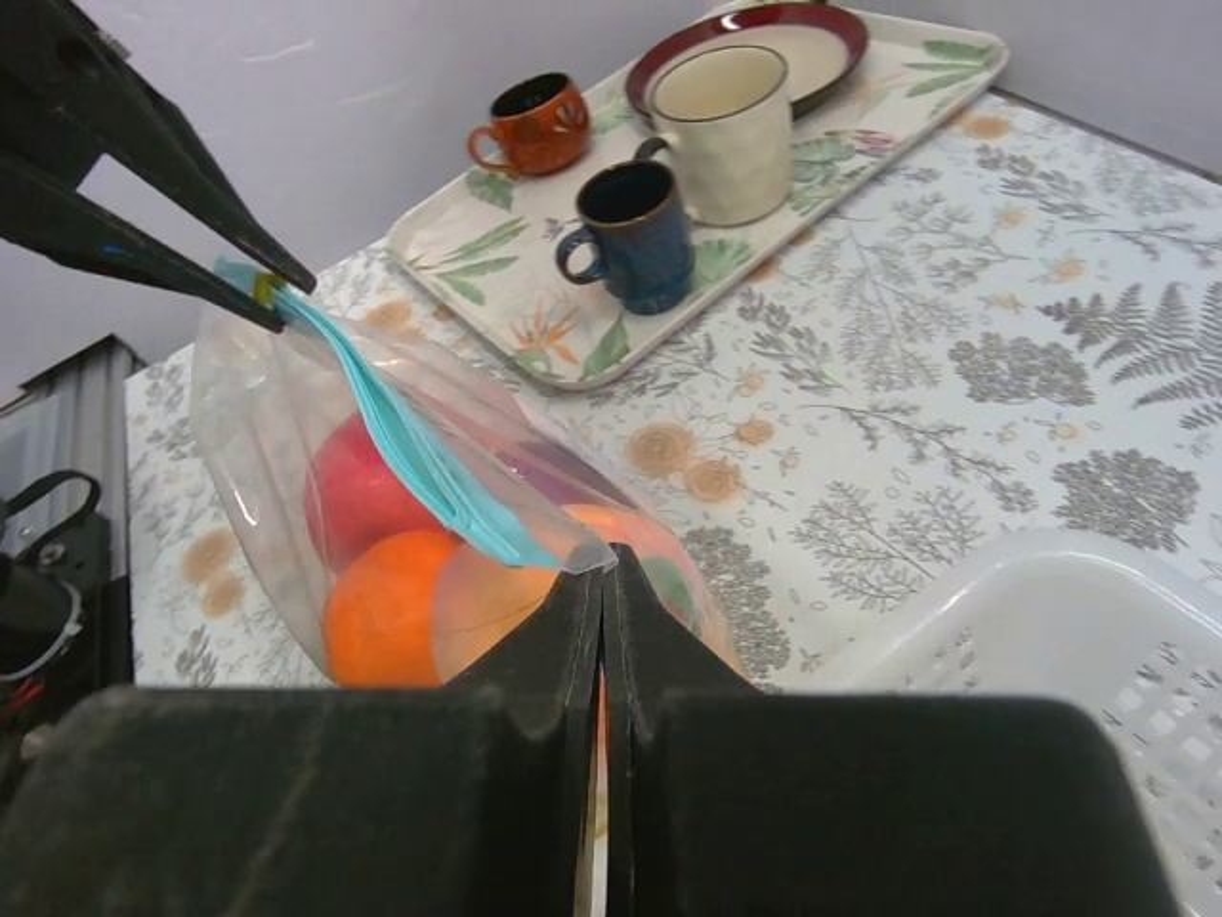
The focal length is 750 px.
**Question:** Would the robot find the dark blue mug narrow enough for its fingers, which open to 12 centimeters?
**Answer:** Yes.

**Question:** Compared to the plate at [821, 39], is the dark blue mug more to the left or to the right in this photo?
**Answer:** Left.

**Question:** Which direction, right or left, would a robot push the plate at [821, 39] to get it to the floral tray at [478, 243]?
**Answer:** Left.

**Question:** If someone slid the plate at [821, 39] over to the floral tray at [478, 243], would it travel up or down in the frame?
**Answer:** Down.

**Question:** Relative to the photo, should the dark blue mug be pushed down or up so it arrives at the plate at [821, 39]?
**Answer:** Up.

